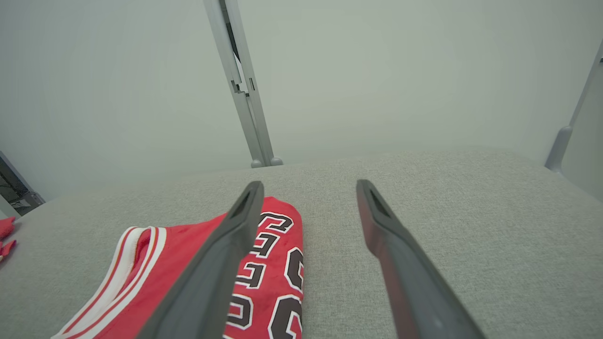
Camera-to-jersey at [168, 267] range? (Unit: cm) Just the number.
23.4
How far does the camera sit from the spot at pixel [482, 117]? (Unit: cm) Just the number.
69.1
Looking from the camera, how much further away is the spot at pixel [182, 27] than the spot at pixel [545, 276]? (Unit: cm) Just the number.
40.6
Compute the depth of the spot at pixel [490, 14] in camera coordinates. (Unit: cm) Just the number.
55.9
What's the camera depth reading for the spot at pixel [511, 172]? (Unit: cm) Just the number.
35.2
Where along the depth axis is the spot at pixel [377, 310], counting from the camera? (Unit: cm) Just the number.
20.5
